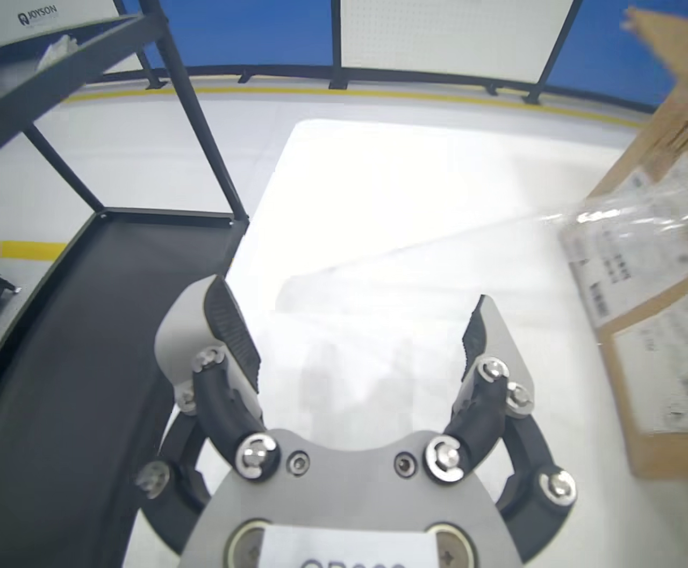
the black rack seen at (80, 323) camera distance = 41 centimeters
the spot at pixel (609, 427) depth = 17 centimeters
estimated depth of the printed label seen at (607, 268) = 21 centimeters
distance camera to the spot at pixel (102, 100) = 174 centimeters
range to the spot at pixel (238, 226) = 55 centimeters
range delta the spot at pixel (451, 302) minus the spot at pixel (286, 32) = -141 centimeters
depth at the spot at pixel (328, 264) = 25 centimeters
